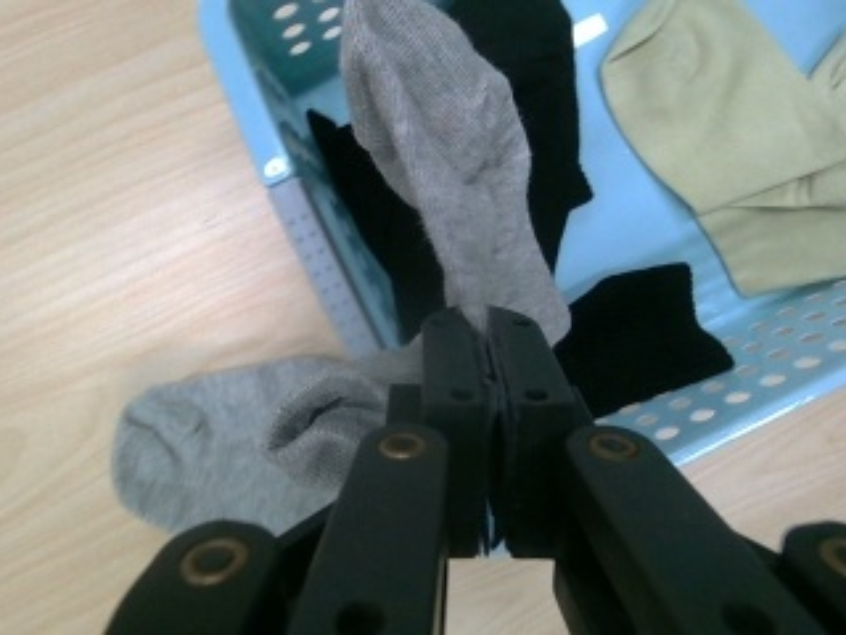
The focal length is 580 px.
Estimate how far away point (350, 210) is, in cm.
24.4
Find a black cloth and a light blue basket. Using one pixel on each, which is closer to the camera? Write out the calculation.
Black cloth: at (635, 350), depth: about 25.9 cm
Light blue basket: at (810, 337), depth: about 23.2 cm
Comparison: 23.2 < 25.9
Closer: light blue basket
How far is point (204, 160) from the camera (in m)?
0.255
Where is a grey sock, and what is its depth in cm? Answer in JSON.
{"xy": [434, 112], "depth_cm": 12.9}
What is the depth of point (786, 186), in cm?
26.5
